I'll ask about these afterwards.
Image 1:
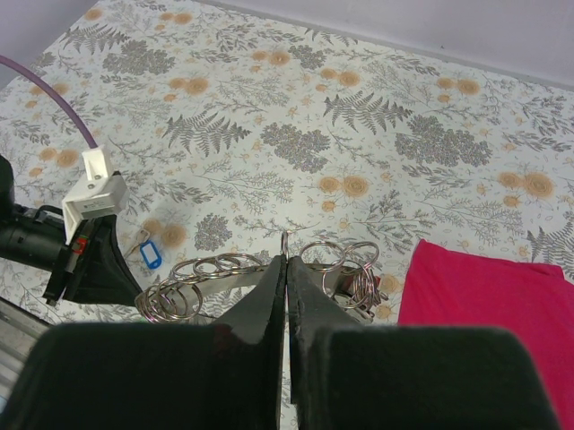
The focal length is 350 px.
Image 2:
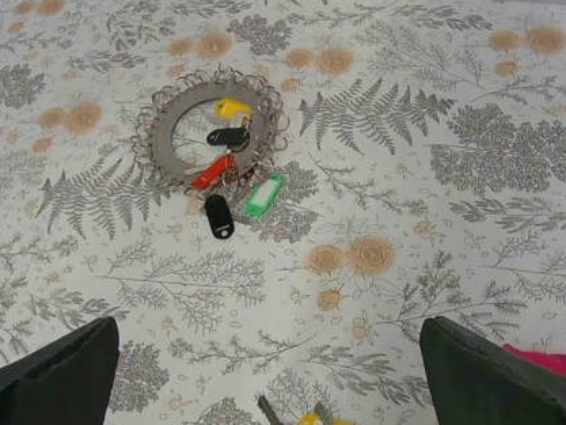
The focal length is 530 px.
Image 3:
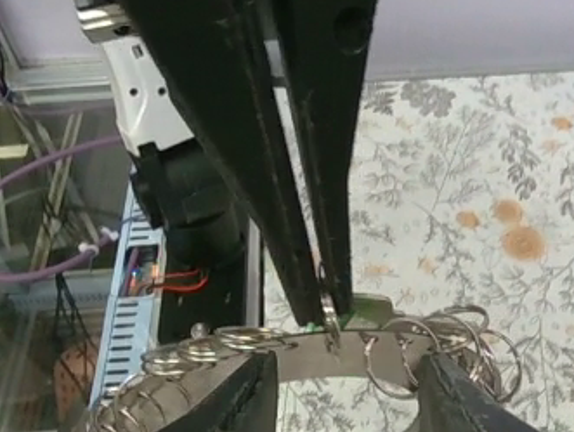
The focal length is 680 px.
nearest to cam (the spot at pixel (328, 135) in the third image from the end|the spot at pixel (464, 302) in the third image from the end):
The spot at pixel (464, 302) in the third image from the end.
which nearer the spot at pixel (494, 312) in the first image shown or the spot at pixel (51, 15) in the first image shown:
The spot at pixel (494, 312) in the first image shown.
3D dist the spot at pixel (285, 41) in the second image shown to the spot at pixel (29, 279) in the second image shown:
378 millimetres.
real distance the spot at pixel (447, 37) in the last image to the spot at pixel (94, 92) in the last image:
411 millimetres.
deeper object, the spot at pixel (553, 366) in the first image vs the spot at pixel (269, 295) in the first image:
The spot at pixel (553, 366) in the first image.
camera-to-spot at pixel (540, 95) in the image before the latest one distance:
531 millimetres.
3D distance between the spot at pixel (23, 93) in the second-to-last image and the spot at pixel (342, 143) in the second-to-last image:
396 millimetres.
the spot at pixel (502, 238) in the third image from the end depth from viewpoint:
499 millimetres.
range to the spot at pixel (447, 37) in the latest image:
802 millimetres.
